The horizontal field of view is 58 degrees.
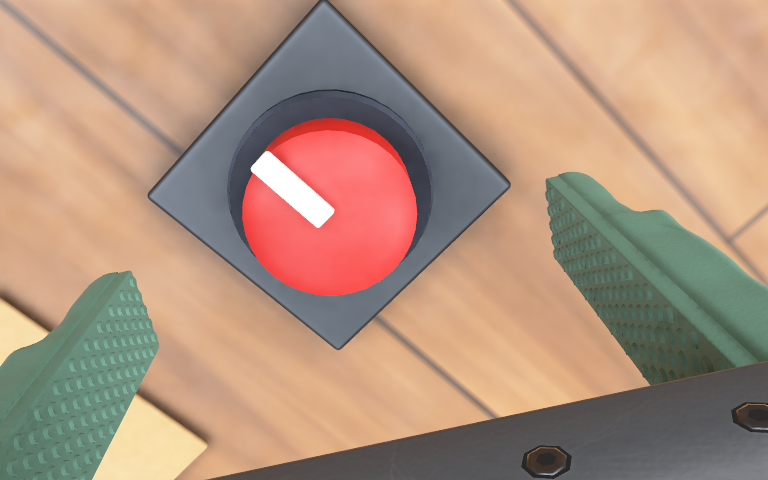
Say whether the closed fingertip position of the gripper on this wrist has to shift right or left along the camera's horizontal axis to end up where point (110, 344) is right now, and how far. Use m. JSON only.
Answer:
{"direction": "left", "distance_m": 0.053}

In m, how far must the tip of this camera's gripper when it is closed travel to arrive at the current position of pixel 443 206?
0.08

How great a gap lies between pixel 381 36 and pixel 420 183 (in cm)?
5.4

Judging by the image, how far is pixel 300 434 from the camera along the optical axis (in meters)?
0.30

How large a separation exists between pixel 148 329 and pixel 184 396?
113 mm

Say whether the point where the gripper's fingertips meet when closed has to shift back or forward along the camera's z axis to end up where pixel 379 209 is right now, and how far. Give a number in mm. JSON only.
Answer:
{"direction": "forward", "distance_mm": 32}

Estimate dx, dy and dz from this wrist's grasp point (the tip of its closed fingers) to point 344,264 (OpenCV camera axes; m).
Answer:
(-0.003, 0.001, 0.038)

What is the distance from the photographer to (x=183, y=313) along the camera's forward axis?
0.903 ft

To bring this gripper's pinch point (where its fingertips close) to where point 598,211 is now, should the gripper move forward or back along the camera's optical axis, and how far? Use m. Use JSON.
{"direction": "back", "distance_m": 0.036}

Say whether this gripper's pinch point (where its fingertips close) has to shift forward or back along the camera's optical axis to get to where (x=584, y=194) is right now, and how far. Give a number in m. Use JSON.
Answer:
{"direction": "back", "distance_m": 0.025}

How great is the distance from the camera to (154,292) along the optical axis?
27.1cm

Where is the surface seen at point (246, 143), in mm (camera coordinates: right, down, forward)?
(-46, -32, 232)

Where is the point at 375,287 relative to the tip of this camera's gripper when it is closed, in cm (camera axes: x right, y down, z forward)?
(0.7, 1.1, 7.7)

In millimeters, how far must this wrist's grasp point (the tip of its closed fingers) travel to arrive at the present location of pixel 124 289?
57

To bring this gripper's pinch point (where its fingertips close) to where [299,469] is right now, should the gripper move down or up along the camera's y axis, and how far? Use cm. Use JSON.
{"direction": "down", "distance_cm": 1.8}

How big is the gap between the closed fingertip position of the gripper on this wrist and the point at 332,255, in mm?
37

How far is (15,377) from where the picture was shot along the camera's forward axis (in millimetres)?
134

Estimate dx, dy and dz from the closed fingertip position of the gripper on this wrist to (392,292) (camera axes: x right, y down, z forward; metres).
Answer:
(0.013, 0.013, 0.078)

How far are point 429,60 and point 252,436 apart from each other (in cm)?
17.4

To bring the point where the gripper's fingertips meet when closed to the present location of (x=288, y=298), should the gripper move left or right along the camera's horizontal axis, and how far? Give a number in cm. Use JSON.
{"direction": "left", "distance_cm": 2.6}
